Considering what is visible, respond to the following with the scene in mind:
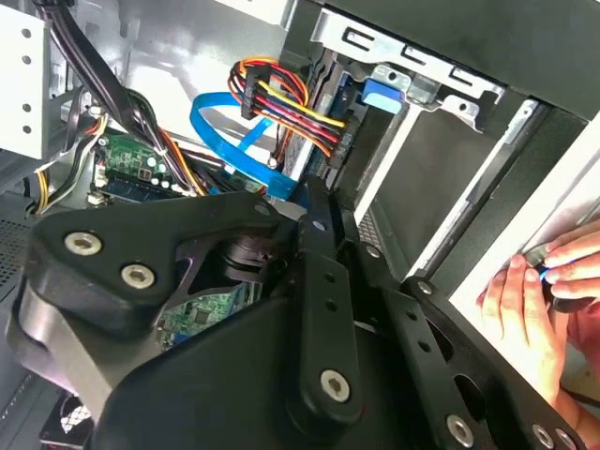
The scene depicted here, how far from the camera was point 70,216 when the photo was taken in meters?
0.07

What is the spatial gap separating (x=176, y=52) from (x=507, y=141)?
252mm

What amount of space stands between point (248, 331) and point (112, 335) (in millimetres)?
25

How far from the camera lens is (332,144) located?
172mm

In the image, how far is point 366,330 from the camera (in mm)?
90

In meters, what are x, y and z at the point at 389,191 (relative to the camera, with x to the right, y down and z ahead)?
(0.079, -0.027, 0.323)

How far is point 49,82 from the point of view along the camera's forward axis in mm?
158

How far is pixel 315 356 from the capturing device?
66mm

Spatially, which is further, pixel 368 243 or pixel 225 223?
pixel 368 243

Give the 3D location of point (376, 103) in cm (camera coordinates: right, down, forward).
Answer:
(3.4, -5.2, 16.1)

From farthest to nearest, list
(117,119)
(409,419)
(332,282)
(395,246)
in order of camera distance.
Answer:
(395,246), (117,119), (332,282), (409,419)

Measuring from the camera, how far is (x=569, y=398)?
556mm

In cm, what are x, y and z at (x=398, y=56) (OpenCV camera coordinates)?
(3.9, -6.5, 14.4)

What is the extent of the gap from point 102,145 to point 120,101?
0.14 metres

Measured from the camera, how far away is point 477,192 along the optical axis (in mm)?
179

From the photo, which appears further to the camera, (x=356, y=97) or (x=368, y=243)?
(x=356, y=97)

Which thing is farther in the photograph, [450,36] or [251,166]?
[251,166]

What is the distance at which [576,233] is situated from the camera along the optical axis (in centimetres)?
39.1

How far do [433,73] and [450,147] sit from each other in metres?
0.10

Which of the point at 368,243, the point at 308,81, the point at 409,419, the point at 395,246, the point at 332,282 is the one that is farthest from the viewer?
the point at 395,246

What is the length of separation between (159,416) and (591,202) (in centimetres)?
46.3

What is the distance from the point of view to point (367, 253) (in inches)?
4.83

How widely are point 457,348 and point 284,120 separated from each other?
0.12m
